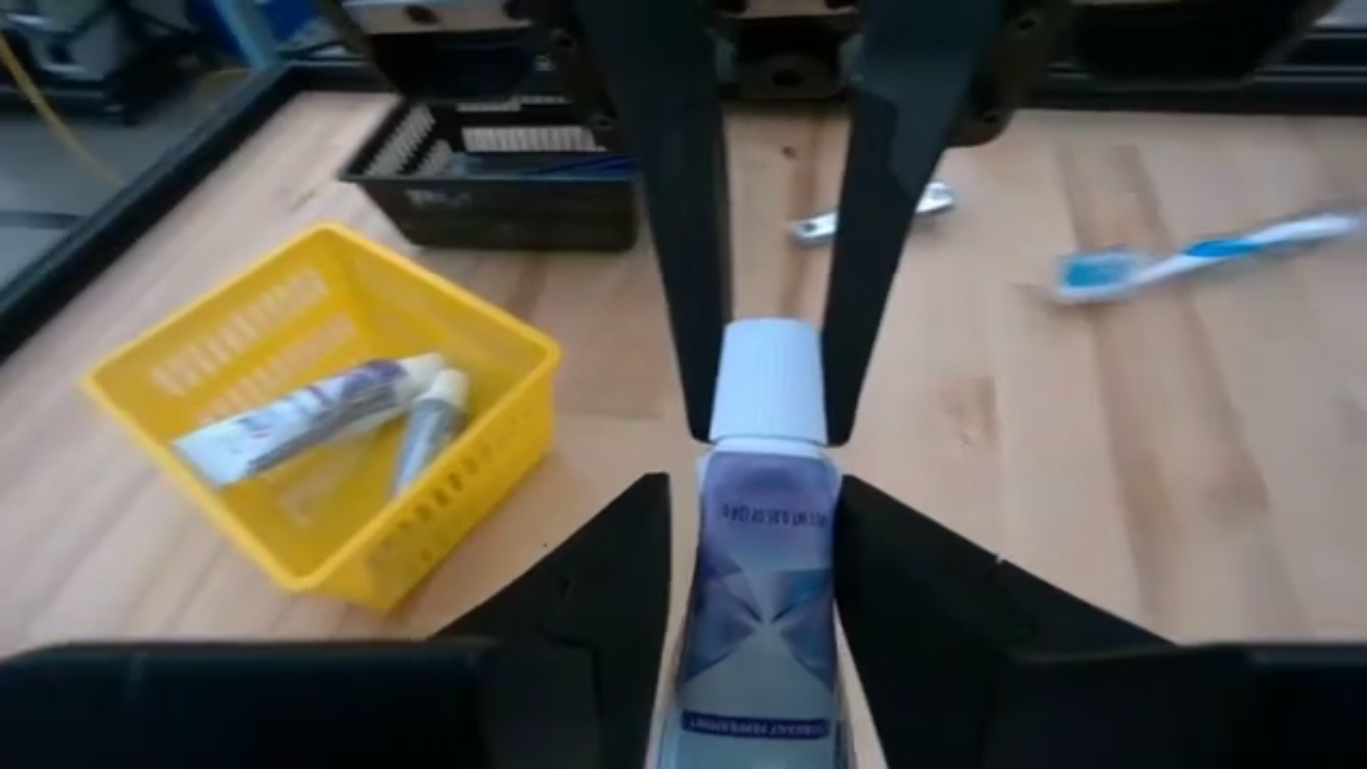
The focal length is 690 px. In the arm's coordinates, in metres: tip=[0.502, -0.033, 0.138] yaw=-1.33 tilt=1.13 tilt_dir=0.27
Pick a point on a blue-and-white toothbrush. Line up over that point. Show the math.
Blue-and-white toothbrush: pixel (1103, 276)
Where the gripper would land: (753, 512)
Offset right in the image: about 0.165 m
Offset up in the image: about 0.185 m
Image right, in the arm's axes = (cos(yaw), sin(yaw)) = (cos(-1.33), sin(-1.33)) = (0.238, -0.971)
Image up, in the arm's axes = (-sin(yaw), cos(yaw)) = (0.971, 0.238)
Move = offset right * image right + offset up * image up = 0.165 * (0.238, -0.971) + 0.185 * (0.971, 0.238) = (0.219, -0.116) m
New position = tip + move = (0.502, -0.033) + (0.219, -0.116) = (0.721, -0.149) m
Distance to move = sqrt(0.219^2 + (-0.116)^2) = 0.248 m
Lined up to begin with (within 0.02 m)? 0.248 >= 0.02, so no
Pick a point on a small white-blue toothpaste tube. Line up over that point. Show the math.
Small white-blue toothpaste tube: pixel (752, 718)
Where the gripper would land: (753, 512)
Offset right in the image: about -0.002 m
Offset up in the image: about -0.033 m
Image right, in the arm's axes = (cos(yaw), sin(yaw)) = (cos(-1.33), sin(-1.33)) = (0.238, -0.971)
Image up, in the arm's axes = (-sin(yaw), cos(yaw)) = (0.971, 0.238)
Move = offset right * image right + offset up * image up = -0.002 * (0.238, -0.971) + (-0.033) * (0.971, 0.238) = (-0.033, -0.006) m
New position = tip + move = (0.502, -0.033) + (-0.033, -0.006) = (0.469, -0.039) m
Distance to move = sqrt((-0.033)^2 + (-0.006)^2) = 0.034 m
Lined up to begin with (within 0.02 m)? 0.034 >= 0.02, so no
